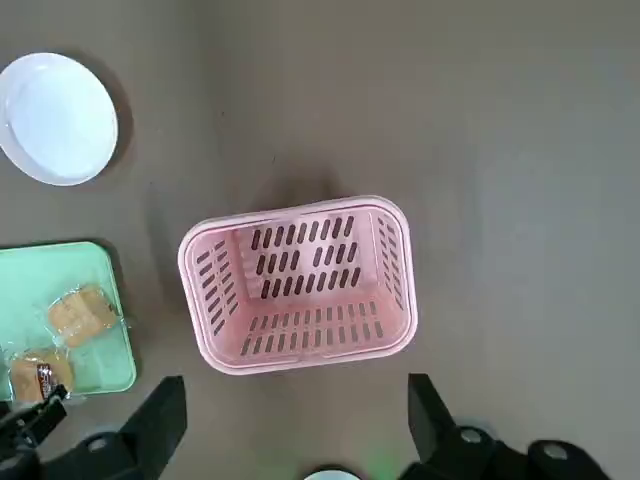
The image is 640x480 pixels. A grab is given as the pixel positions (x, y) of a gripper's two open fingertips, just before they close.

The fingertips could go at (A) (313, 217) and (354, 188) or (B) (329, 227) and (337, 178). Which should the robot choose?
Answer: B

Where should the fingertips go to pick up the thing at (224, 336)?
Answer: [[286, 196], [290, 224]]

